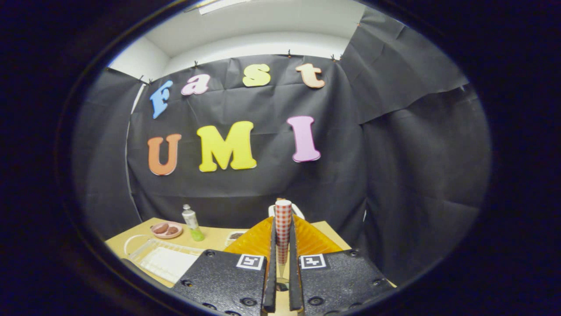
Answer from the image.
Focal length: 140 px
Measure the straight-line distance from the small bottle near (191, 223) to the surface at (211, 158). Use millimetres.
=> About 429 mm
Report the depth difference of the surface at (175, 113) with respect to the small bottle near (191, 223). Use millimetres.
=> About 233 mm
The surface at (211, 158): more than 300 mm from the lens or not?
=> Yep
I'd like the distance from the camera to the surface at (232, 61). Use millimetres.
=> About 767 mm
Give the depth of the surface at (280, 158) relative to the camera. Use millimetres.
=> About 787 mm
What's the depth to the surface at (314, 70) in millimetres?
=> About 845 mm
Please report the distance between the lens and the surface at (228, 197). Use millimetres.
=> About 734 mm
